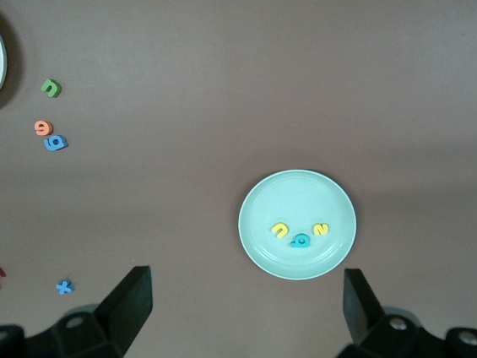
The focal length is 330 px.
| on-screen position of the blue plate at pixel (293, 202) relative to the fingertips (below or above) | above |
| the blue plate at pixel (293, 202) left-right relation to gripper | right |
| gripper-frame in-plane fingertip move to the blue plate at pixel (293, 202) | right by 5.1 cm, down by 6.5 cm |
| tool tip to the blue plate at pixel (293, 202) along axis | 39.7 cm |
